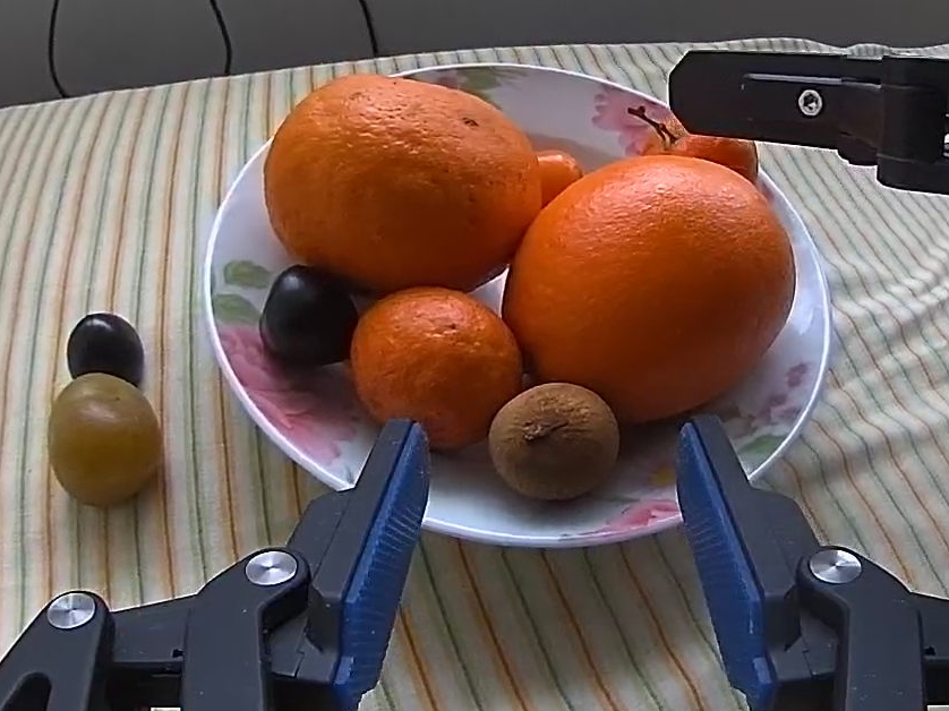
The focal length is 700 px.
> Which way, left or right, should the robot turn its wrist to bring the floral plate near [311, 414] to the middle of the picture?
Left
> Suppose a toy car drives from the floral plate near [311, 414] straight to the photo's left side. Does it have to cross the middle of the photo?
No
